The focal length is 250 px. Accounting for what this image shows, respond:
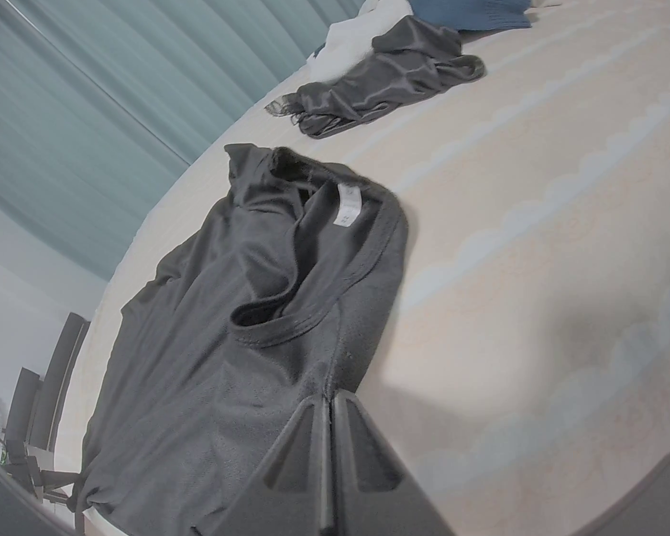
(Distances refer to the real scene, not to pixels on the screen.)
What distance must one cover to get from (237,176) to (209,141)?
140.1 centimetres

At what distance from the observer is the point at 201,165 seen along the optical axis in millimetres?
856

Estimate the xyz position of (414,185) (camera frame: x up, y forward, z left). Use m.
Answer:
(0.054, 0.156, -0.053)

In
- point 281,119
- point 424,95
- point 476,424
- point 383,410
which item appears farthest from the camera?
point 281,119

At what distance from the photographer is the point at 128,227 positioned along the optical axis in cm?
163.4

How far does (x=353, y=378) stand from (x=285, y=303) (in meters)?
0.063

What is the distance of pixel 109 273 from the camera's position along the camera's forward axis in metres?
1.894

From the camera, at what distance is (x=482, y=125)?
5.86 inches

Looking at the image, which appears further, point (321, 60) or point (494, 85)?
point (321, 60)

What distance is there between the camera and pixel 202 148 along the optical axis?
1.392 metres

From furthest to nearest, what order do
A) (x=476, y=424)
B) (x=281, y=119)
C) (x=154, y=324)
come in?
(x=281, y=119), (x=154, y=324), (x=476, y=424)

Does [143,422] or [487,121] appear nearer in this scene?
[487,121]

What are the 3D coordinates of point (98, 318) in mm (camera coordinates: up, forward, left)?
(-187, 677, 870)

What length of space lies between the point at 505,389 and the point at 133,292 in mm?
657

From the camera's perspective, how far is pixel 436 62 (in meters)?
0.181

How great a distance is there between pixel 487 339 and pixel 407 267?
54mm

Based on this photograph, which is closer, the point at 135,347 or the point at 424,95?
the point at 424,95

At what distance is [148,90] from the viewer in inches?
40.47

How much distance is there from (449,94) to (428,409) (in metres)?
0.249

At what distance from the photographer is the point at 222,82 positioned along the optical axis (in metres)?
1.137

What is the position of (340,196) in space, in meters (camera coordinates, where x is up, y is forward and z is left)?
(0.051, 0.174, -0.004)

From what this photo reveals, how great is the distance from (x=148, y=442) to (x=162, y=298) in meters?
0.195

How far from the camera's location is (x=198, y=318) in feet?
0.677
